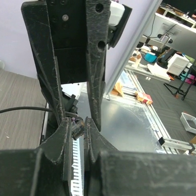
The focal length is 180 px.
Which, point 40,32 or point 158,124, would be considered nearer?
point 40,32

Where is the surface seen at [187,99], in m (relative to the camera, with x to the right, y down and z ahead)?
(1.854, 0.039, 3.896)

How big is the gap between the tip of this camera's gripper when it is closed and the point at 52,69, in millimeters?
52

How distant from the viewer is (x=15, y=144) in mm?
497

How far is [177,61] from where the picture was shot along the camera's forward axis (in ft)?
12.985

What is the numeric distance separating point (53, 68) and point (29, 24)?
0.137 ft

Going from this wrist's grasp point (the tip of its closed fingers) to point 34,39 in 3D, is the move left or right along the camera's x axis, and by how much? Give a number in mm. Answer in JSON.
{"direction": "left", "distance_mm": 37}

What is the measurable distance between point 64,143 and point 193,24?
4.716 meters

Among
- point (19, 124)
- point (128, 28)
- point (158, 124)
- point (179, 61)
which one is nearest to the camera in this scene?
point (19, 124)

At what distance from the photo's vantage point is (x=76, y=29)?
0.552 ft

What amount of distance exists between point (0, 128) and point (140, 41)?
770 mm

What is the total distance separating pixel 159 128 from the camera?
2.964 feet

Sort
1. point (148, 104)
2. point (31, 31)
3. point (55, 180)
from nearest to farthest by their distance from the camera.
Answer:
point (55, 180), point (31, 31), point (148, 104)

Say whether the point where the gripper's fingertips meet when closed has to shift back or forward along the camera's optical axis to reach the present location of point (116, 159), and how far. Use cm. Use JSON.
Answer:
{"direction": "back", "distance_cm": 11.0}

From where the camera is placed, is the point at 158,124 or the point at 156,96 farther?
the point at 156,96

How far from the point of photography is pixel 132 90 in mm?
1113

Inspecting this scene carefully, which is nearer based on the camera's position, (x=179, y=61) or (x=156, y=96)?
(x=156, y=96)

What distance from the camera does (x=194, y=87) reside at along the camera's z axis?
15.656 feet

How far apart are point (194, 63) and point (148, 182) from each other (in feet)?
15.131

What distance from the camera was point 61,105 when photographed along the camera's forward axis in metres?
0.166

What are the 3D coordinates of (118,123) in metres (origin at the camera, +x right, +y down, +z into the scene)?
(0.090, 0.114, 0.790)

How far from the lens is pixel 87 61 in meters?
0.166

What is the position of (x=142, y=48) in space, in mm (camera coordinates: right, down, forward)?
(325, -367, 1345)

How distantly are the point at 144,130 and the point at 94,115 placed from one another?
710 mm

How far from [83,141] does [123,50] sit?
45.1 centimetres

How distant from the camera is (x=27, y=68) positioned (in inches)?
31.66

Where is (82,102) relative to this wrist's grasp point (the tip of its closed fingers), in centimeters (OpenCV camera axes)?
(-5.3, 0.2, 64.8)
